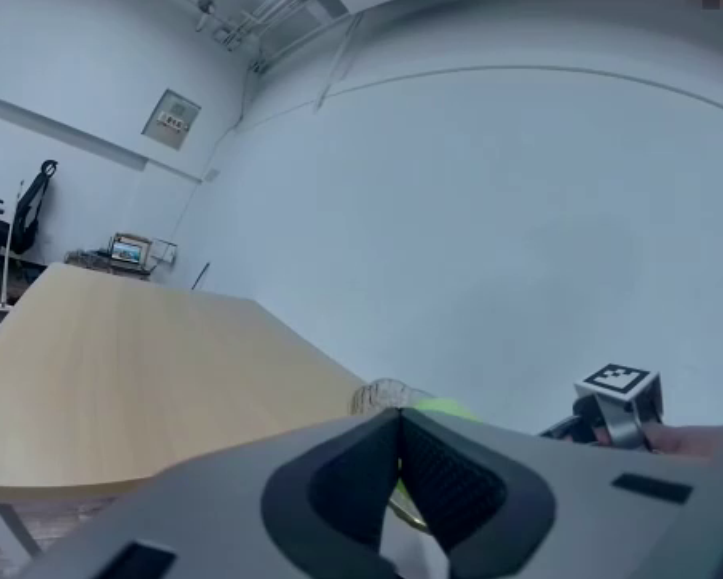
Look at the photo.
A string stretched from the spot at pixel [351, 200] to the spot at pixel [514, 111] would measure seven hundred forty-seven millimetres.
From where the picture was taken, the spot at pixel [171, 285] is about two thousand six hundred fifty-two millimetres away.
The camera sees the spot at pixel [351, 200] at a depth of one thousand thirty-one millimetres.
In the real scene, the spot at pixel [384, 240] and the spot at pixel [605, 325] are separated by seven hundred fifty-one millimetres, point to point.
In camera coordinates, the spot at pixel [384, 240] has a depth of eight hundred eighty-four millimetres.
